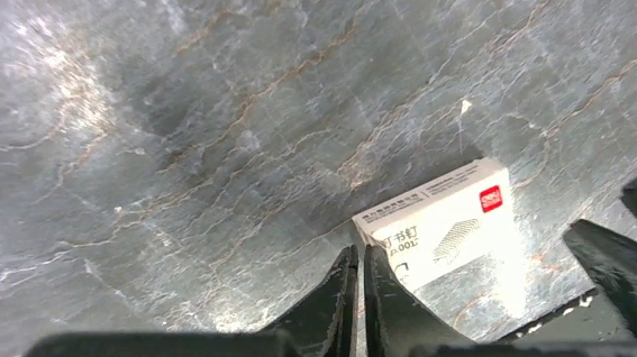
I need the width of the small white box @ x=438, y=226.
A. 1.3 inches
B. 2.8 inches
A. 1.3 inches
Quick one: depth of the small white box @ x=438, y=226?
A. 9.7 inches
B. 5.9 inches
B. 5.9 inches
